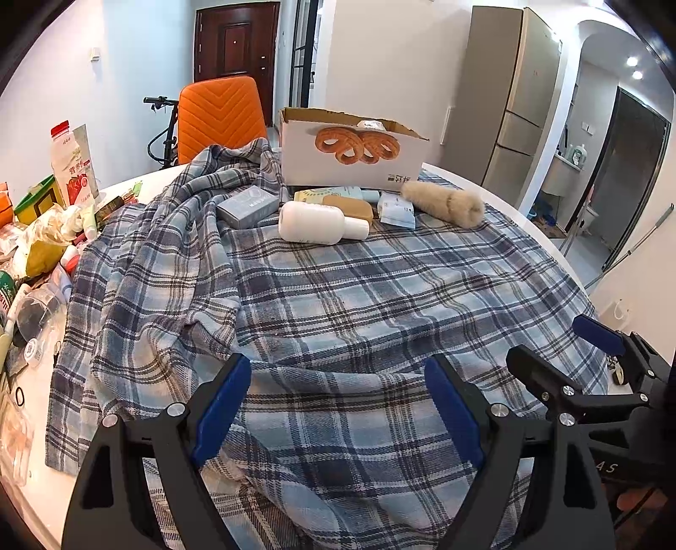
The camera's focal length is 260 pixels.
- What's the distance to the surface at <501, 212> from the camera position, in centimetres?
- 40.2 centimetres.
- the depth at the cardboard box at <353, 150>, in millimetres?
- 315 millimetres.
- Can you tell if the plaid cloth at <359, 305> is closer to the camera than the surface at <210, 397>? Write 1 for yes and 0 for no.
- 0
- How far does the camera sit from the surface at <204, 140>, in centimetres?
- 86.6 centimetres.
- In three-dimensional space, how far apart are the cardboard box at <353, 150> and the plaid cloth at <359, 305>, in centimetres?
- 22.3 centimetres.
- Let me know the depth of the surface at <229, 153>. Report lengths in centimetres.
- 37.5 centimetres.
